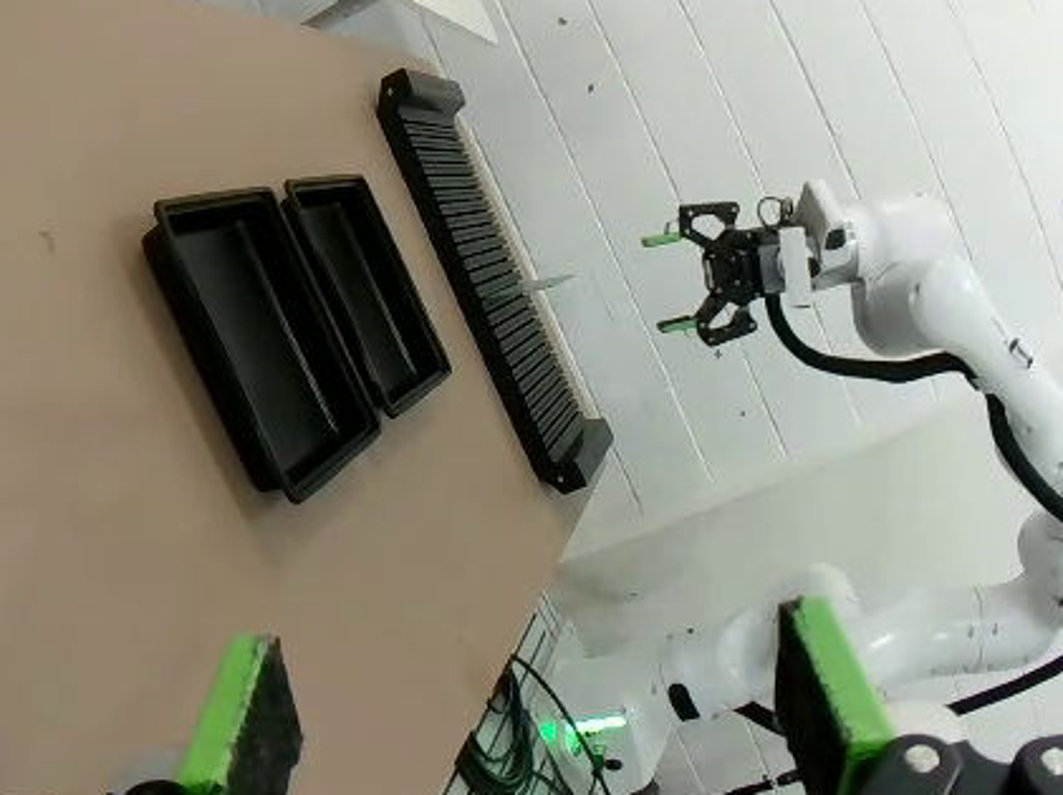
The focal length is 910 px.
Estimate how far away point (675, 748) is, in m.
2.275
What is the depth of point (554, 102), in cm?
208.4
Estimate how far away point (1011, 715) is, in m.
2.009
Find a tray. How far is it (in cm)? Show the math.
Position in the image: (263, 339)
Edges: (198, 198), (328, 480)
Span in the image = √((328 − 198)² + (480 − 198)²) = 311 px
Real span ≈ 18.9 cm
Depth = focal length × real span / span in the image = 910 × 18.9 / 311 = 55.3 cm
